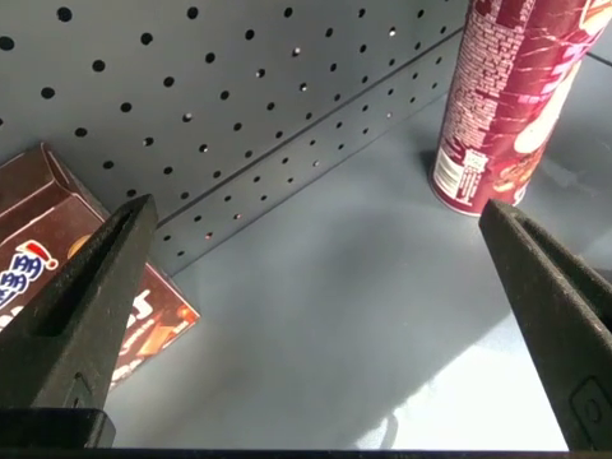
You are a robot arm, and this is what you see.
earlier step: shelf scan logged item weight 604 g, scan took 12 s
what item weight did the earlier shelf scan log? 604 g
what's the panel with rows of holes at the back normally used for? It's normally used as the back panel of a shelf, to stop items falling off behind.
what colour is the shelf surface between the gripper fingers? The shelf surface is grey.
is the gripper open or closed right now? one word Open
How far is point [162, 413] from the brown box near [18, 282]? 12.7 centimeters.
